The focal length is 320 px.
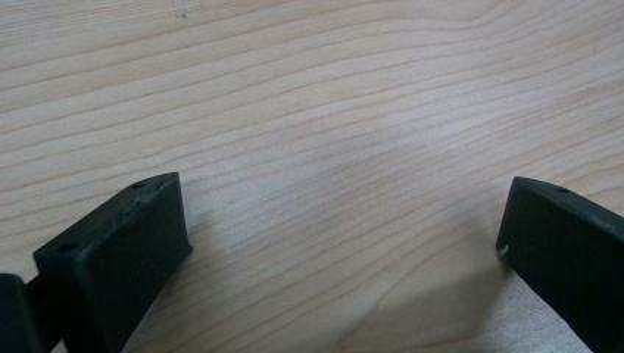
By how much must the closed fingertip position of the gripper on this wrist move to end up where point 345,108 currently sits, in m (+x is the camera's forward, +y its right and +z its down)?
(0.003, 0.002, -0.033)

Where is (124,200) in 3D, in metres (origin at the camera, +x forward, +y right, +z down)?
(0.068, -0.040, 0.005)

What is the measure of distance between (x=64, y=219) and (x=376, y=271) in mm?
98

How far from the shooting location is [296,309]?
0.294 ft

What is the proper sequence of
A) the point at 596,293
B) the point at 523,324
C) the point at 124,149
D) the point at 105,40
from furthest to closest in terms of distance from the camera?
1. the point at 105,40
2. the point at 124,149
3. the point at 523,324
4. the point at 596,293

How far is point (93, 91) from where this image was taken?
0.119 m

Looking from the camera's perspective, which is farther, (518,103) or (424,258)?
(518,103)

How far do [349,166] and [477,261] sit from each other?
0.048m

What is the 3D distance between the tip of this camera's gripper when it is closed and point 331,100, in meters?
0.036

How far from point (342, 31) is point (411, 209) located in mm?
80

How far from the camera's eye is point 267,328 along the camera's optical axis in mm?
87

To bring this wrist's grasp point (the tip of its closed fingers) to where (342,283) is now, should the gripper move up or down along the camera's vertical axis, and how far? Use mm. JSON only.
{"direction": "down", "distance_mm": 23}

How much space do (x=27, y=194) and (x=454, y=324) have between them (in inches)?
5.39

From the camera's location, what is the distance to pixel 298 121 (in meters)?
0.114

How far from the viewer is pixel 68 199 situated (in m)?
0.102

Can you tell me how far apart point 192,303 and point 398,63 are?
0.364ft

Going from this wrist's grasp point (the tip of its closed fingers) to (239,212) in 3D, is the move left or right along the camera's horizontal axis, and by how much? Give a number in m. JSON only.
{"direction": "left", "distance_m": 0.033}

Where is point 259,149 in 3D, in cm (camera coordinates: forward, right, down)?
(11.0, -1.8, -0.9)

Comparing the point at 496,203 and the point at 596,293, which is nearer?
the point at 596,293

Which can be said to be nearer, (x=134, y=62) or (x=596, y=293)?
(x=596, y=293)

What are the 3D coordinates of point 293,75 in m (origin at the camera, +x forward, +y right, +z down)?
(0.123, -0.007, -0.039)

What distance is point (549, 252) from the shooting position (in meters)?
0.070

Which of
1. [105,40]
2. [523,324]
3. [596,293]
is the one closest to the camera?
[596,293]

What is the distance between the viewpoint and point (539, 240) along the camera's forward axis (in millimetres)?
73

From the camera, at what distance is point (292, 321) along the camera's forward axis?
88mm

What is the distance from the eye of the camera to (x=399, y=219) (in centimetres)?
10.0
